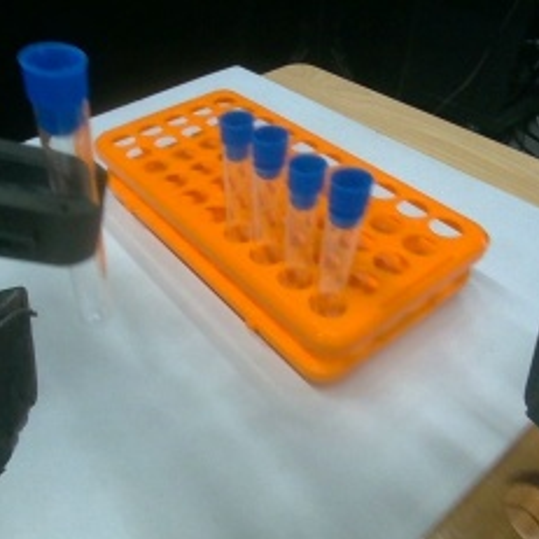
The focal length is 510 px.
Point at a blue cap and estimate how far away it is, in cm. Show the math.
Location: (52, 61)
Endpoints: (52, 43), (52, 134)
Size in pixels = 134 - 43 = 91 px
Physical size ≈ 2.3 cm
Depth = focal length * physical size / size in pixels = 510 * 2.3 / 91 = 12.9 cm
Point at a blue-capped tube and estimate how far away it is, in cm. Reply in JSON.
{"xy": [351, 185], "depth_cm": 19.2}
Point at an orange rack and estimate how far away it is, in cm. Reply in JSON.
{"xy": [423, 243], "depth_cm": 27.2}
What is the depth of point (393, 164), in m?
0.408
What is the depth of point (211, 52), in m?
1.334
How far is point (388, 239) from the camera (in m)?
0.270
